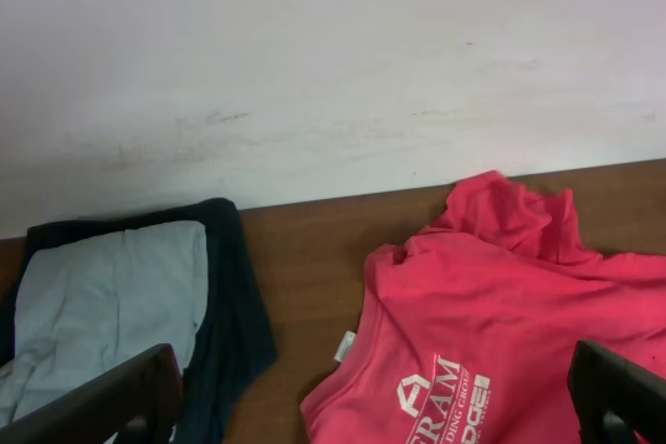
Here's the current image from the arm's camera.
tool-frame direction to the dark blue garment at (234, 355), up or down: down
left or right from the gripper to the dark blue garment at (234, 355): left
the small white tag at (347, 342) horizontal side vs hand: left
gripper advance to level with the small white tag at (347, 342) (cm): 27.2
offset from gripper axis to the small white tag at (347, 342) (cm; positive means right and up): (-3.3, -24.6)
